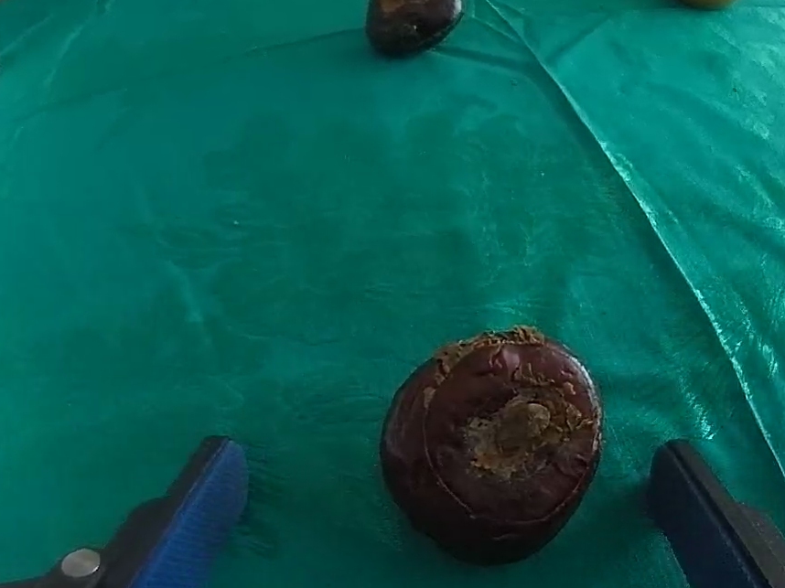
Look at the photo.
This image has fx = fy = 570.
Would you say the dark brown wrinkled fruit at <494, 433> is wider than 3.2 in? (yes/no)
no

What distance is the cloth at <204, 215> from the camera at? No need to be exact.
approximately 6 in

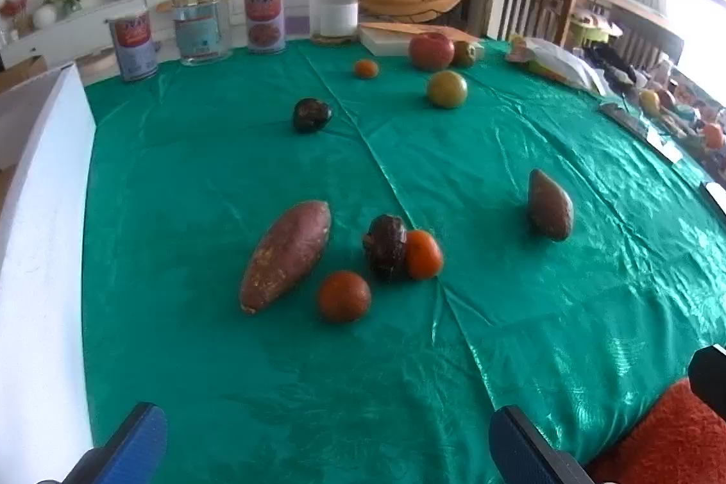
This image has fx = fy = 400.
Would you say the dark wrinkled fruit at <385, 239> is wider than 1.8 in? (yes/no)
no

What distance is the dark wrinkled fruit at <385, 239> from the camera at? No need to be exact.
approximately 10 in

